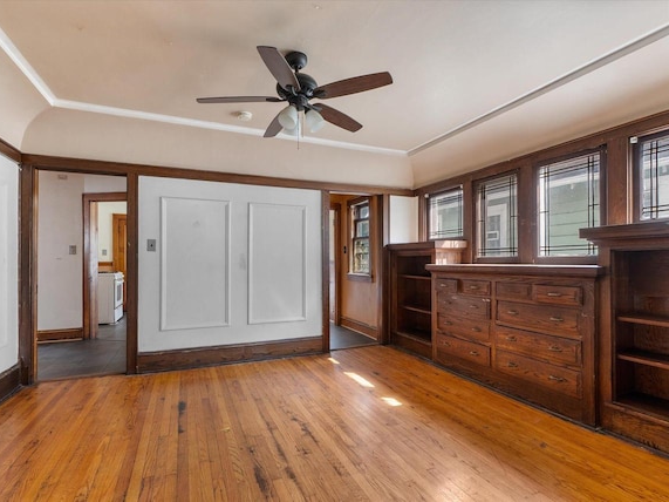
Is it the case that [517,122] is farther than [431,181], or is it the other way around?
[431,181]

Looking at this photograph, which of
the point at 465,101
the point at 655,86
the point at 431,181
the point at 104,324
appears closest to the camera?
the point at 655,86

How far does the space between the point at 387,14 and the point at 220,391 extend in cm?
316

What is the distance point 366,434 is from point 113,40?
3094 millimetres

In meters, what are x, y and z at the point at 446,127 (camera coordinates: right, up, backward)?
(1.22, 1.34, -3.87)

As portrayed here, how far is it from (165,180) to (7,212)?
4.42ft

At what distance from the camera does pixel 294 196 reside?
440 centimetres

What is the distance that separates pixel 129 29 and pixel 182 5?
465mm

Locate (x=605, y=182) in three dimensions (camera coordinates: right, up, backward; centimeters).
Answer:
(226, 57, -299)

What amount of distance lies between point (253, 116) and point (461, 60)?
2001mm

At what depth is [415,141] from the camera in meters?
4.36

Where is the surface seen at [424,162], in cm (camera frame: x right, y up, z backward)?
(121, 119, -477)

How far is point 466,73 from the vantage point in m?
2.74

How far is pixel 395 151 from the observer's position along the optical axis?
4749 mm

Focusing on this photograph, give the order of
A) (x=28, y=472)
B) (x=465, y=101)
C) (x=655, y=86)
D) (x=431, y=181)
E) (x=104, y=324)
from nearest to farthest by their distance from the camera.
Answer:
(x=28, y=472), (x=655, y=86), (x=465, y=101), (x=431, y=181), (x=104, y=324)

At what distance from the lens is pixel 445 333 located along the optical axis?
383 centimetres

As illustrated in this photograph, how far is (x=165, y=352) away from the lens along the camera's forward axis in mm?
3778

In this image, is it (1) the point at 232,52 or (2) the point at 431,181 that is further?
(2) the point at 431,181

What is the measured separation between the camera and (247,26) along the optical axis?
214 cm

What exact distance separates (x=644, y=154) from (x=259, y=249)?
3670 millimetres

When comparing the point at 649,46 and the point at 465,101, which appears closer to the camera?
the point at 649,46

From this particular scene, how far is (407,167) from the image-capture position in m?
5.00

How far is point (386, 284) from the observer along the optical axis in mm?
4975
